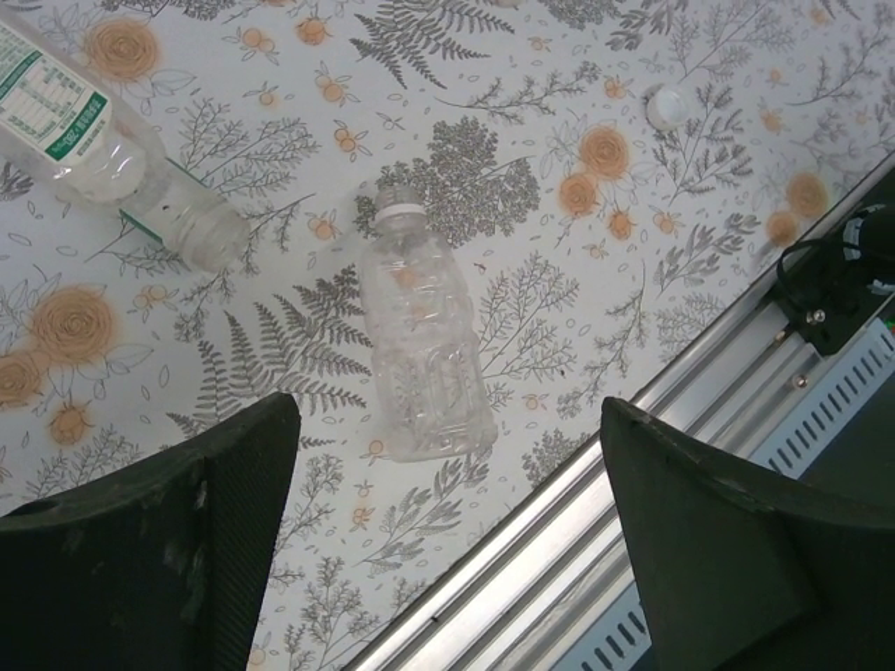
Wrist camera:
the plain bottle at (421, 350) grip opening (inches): 2.8
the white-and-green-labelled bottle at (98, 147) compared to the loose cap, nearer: white-and-green-labelled bottle
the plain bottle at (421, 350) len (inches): 6.7
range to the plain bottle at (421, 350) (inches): 14.0
